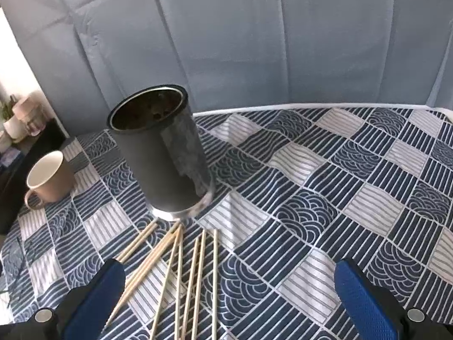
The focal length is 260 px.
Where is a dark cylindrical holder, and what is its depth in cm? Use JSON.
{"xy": [153, 124], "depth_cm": 26.9}
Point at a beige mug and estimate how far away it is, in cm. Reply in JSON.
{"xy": [52, 176], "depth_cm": 40.8}
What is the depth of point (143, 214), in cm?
40.1
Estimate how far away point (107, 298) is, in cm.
8.7
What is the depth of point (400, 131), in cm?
42.6
